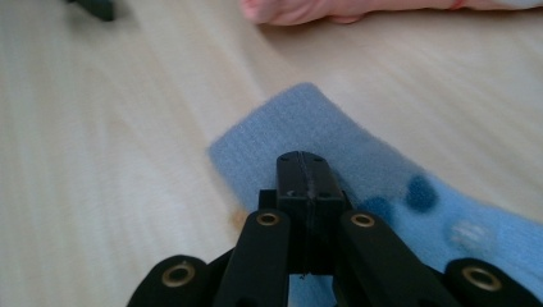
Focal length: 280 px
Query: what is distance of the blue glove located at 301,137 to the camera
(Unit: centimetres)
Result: Looks like 11.0 cm.
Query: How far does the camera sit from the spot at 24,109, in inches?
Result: 6.2 in, roughly.
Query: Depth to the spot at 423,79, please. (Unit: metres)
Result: Looks like 0.130 m.
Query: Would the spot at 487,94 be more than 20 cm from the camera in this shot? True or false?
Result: false
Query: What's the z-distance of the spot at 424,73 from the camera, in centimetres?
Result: 13.2 cm from the camera.
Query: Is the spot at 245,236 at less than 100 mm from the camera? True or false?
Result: true
